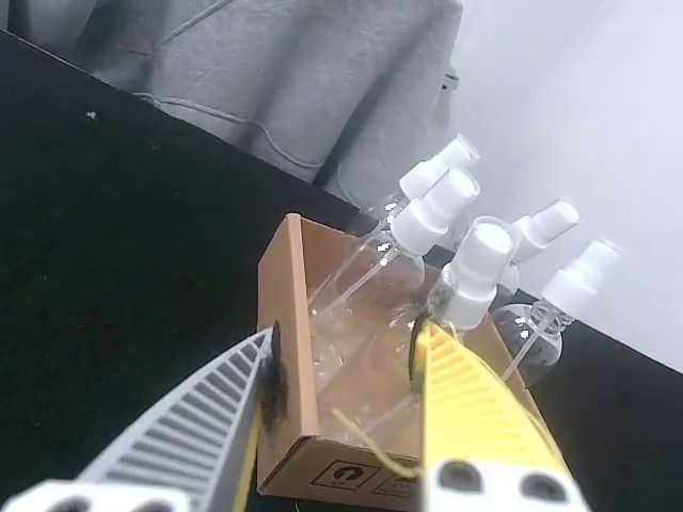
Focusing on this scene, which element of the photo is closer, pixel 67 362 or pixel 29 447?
pixel 29 447

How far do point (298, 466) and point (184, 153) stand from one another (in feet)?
0.891

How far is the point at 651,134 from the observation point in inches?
40.93

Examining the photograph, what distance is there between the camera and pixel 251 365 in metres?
0.123

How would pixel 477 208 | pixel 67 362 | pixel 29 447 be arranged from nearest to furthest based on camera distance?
pixel 29 447 < pixel 67 362 < pixel 477 208

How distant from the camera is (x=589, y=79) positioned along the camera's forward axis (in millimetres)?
1277

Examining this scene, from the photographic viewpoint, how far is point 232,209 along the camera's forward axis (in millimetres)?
358

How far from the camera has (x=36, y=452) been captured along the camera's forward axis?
0.187 m

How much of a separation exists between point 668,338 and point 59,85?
97.2 centimetres

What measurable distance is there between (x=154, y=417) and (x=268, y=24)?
49.3 cm

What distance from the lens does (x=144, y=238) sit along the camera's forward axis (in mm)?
294

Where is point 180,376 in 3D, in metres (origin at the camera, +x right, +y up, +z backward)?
(-0.074, -0.062, -0.241)

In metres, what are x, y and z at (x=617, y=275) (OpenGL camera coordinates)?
(0.593, -0.050, -1.000)

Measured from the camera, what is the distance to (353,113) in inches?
23.18

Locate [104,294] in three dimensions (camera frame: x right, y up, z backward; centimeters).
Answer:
(-11.7, -2.3, -25.2)

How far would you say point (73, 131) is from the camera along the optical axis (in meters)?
0.331

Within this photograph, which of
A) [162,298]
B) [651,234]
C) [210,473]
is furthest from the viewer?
[651,234]

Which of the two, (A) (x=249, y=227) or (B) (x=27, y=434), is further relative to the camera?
(A) (x=249, y=227)

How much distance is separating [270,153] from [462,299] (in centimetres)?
46.5

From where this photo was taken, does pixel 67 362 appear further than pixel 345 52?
No

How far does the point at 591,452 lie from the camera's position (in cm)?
37.0

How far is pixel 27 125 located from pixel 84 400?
19.9 cm

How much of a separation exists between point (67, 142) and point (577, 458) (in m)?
0.422
